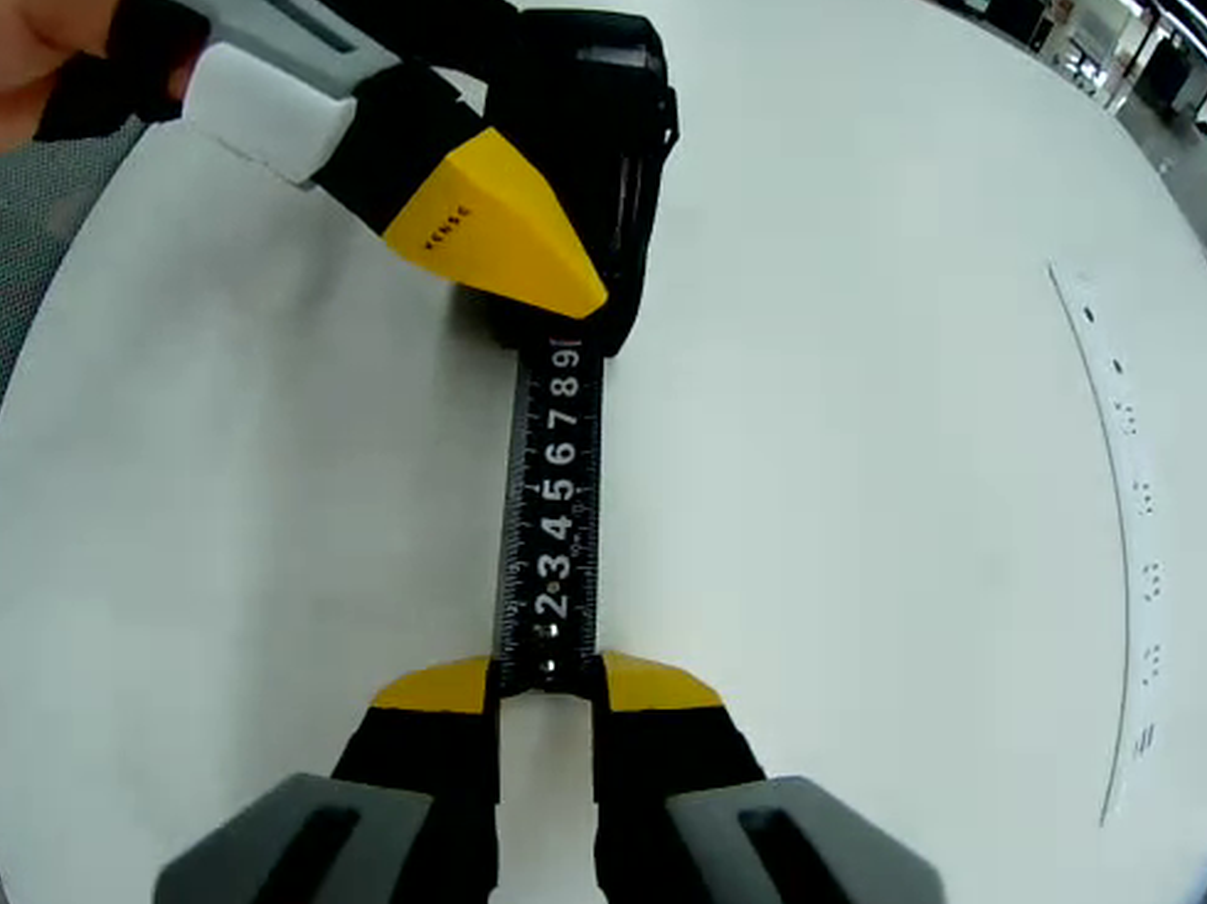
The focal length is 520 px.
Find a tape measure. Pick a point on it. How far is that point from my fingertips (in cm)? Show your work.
Where the fingertips would meet: pixel (569, 649), depth ≈ 12.5 cm
Tape measure: pixel (548, 609), depth ≈ 11.5 cm
Forward = object depth − fingertip depth = 11.5 − 12.5 = -1.0 cm
Right of the fingertips ≈ -0.5 cm
Down from the fingertips ≈ -1.6 cm
Distance = √(forward² + right² + down²) = √((-1.0)² + (-0.5)² + (-1.6)²) = 2.0 cm
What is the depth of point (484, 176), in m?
0.087
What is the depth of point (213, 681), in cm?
12.3
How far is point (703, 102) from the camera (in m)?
0.218
